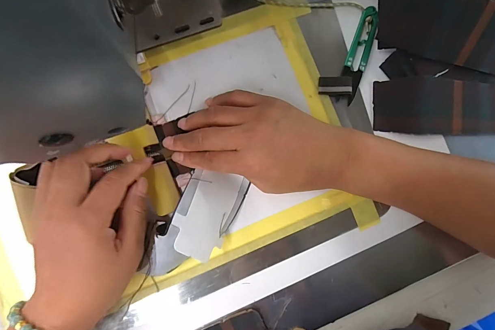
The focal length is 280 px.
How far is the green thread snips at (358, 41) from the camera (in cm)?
29.1
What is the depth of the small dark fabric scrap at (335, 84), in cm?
28.9
